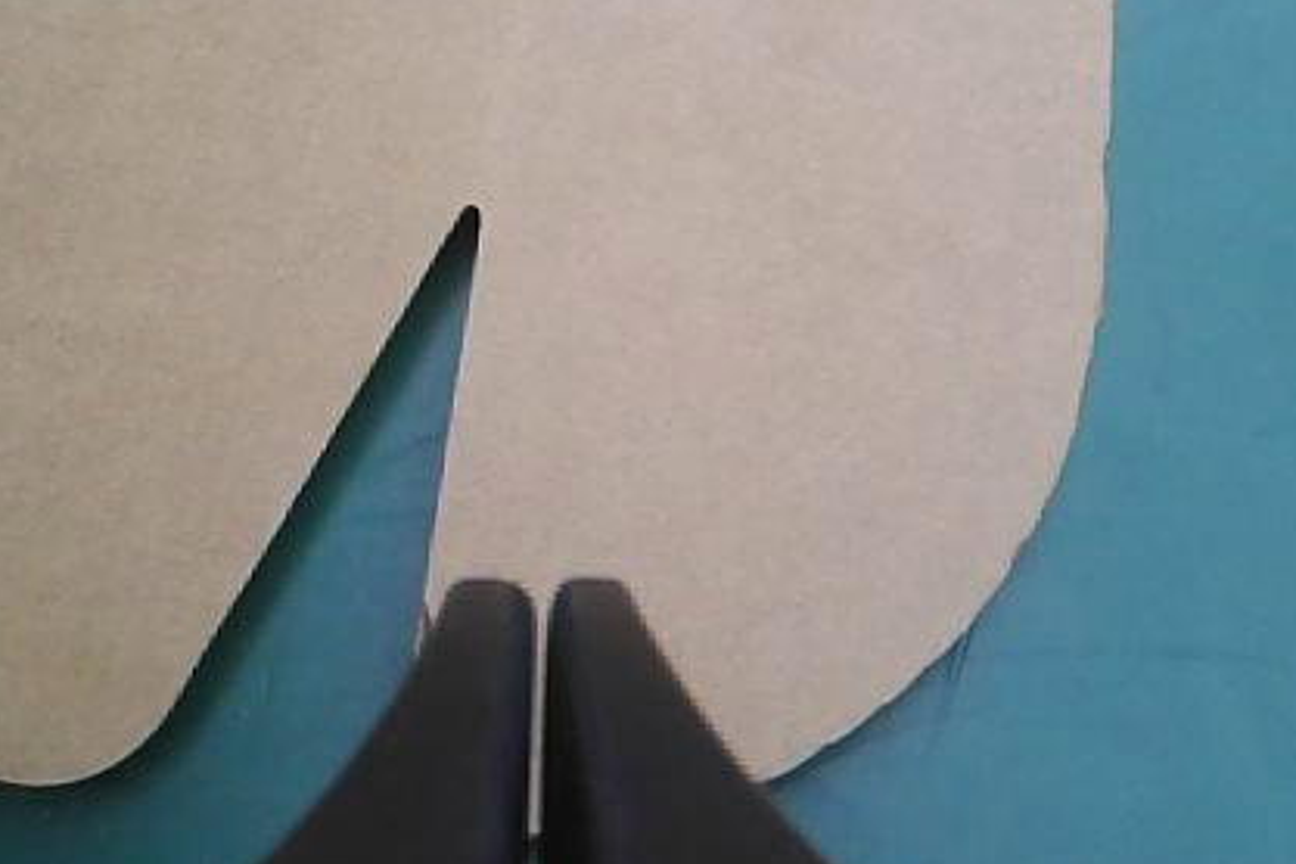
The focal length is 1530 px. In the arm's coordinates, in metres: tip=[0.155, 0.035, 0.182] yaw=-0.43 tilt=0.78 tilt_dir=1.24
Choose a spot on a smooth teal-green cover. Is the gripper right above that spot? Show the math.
Smooth teal-green cover: pixel (1194, 806)
Where the gripper would land: (587, 804)
Offset right in the image ≈ 0.082 m
Offset up in the image ≈ 0.001 m
Image right, in the arm's axes = (cos(yaw), sin(yaw)) = (cos(-0.43), sin(-0.43)) = (0.909, -0.417)
Image up, in the arm's axes = (-sin(yaw), cos(yaw)) = (0.417, 0.909)
Move = offset right * image right + offset up * image up = 0.082 * (0.909, -0.417) + 0.001 * (0.417, 0.909) = (0.075, -0.033) m
Target = tip + move = (0.155, 0.035) + (0.075, -0.033) = (0.230, 0.002) m
Length of the move = sqrt(0.075^2 + (-0.033)^2) = 0.082 m
Lined up (within 0.02 m)? 0.082 >= 0.02, so no
